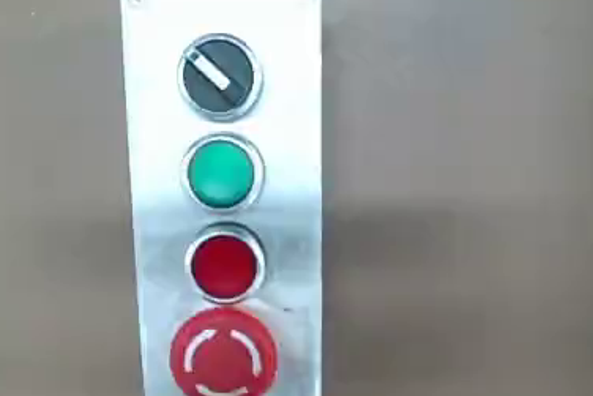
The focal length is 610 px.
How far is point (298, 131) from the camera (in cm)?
22.0
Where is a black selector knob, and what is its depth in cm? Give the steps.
Position in the image: (218, 63)
Edges: (220, 37), (220, 119)
Span in pixels = 119 − 37 = 82 px
Real span ≈ 2.7 cm
Depth = focal length × real span / span in pixels = 610 × 2.7 / 82 = 20.1 cm
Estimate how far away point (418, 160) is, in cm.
28.9
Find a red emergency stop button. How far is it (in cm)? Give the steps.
Position in the image: (223, 347)
Edges: (171, 358), (276, 358)
Span in pixels = 276 − 171 = 105 px
Real span ≈ 3.7 cm
Depth = focal length × real span / span in pixels = 610 × 3.7 / 105 = 21.5 cm
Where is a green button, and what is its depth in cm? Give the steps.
Position in the image: (223, 171)
Edges: (221, 139), (221, 209)
Span in pixels = 209 − 139 = 70 px
Real span ≈ 2.4 cm
Depth = focal length × real span / span in pixels = 610 × 2.4 / 70 = 20.9 cm
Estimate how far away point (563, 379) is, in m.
0.309
